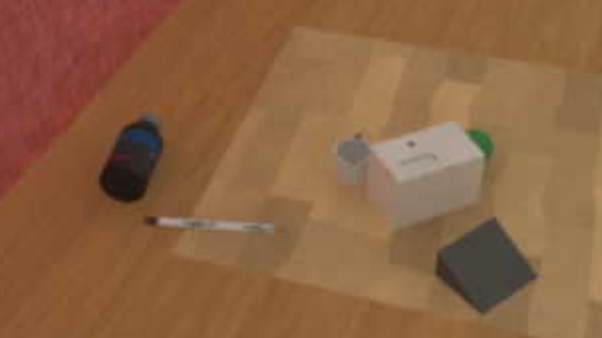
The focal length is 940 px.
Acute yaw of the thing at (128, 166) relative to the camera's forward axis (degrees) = 9
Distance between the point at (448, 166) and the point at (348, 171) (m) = 0.12
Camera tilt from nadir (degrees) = 48
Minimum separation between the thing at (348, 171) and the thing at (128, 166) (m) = 0.19
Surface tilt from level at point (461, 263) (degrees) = 28
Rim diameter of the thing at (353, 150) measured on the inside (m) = 0.04
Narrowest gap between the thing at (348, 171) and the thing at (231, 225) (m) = 0.10
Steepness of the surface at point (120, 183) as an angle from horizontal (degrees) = 90
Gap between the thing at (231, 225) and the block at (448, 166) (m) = 0.10
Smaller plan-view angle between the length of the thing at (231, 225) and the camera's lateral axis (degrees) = 5
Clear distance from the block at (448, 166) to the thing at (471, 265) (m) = 0.05
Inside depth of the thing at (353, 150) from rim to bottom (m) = 0.03
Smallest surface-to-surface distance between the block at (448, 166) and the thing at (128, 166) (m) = 0.23
